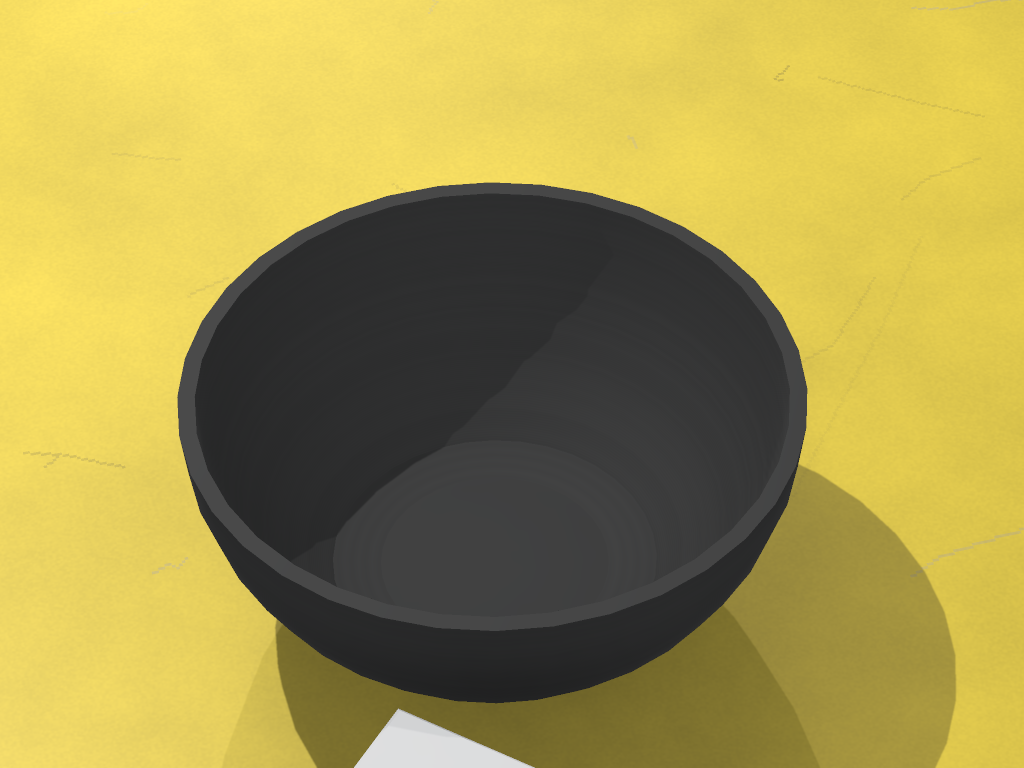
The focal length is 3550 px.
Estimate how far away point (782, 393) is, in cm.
61.6
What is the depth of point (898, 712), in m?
0.620
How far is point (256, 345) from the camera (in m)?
0.637
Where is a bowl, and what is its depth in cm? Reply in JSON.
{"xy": [492, 436], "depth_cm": 66.0}
